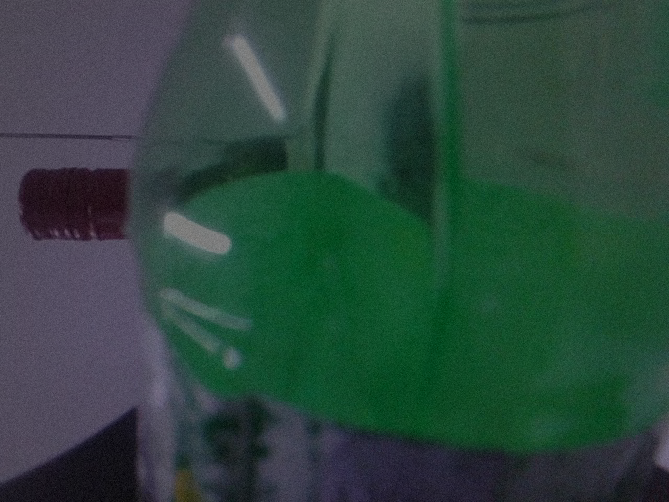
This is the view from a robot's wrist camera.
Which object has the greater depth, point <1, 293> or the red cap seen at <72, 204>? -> point <1, 293>
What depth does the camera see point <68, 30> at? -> about 0.380 meters
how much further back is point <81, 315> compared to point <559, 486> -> about 0.375 meters
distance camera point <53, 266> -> about 0.428 meters
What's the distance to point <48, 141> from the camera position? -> about 0.399 meters
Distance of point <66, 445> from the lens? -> about 0.475 meters
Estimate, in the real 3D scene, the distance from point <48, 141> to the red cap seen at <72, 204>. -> about 0.238 meters
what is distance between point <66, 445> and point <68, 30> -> about 0.360 meters
